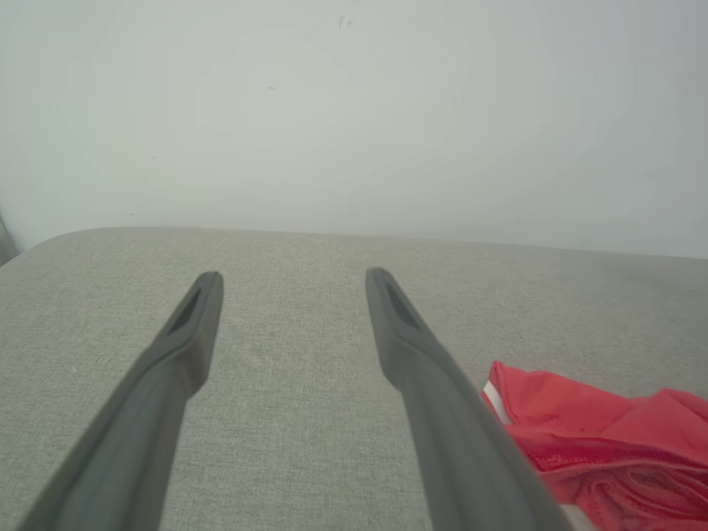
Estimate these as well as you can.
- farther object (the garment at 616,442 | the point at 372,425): The point at 372,425
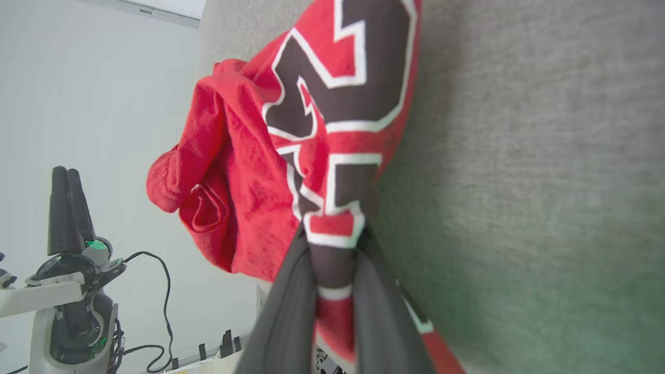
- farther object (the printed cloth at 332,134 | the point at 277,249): The point at 277,249
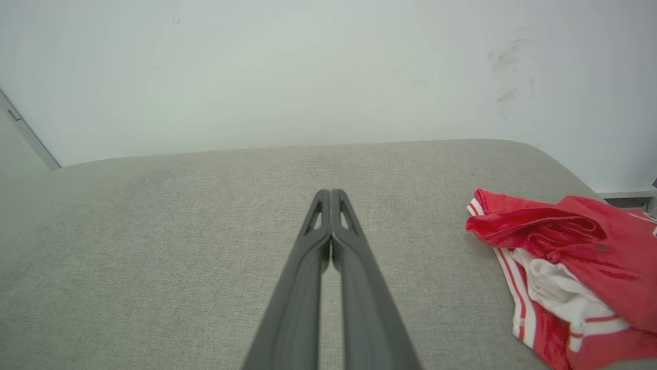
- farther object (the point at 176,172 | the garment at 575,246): The point at 176,172
